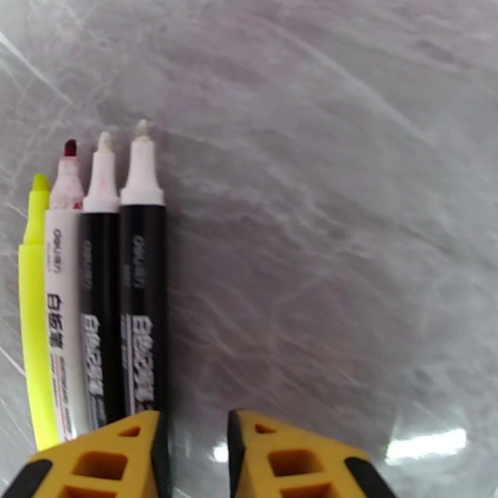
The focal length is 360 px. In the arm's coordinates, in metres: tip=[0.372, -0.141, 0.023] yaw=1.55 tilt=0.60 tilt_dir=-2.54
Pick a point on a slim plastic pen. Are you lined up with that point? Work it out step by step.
Slim plastic pen: pixel (98, 226)
Where the gripper would land if it went straight down: (226, 399)
Error right in the image ≈ -0.036 m
Error up in the image ≈ 0.054 m
Image right, in the arm's axes = (cos(yaw), sin(yaw)) = (cos(1.55), sin(1.55)) = (0.021, 1.000)
Image up, in the arm's axes = (-sin(yaw), cos(yaw)) = (-1.000, 0.021)
Move = error right · image right + error up · image up = -0.036 · (0.021, 1.000) + 0.054 · (-1.000, 0.021) = (-0.055, -0.035) m
Target = tip + move = (0.372, -0.141) + (-0.055, -0.035) = (0.317, -0.176) m
Distance to move = √((-0.055)² + (-0.035)²) = 0.065 m
Lined up (within 0.02 m)? 0.065 ≥ 0.02, so no
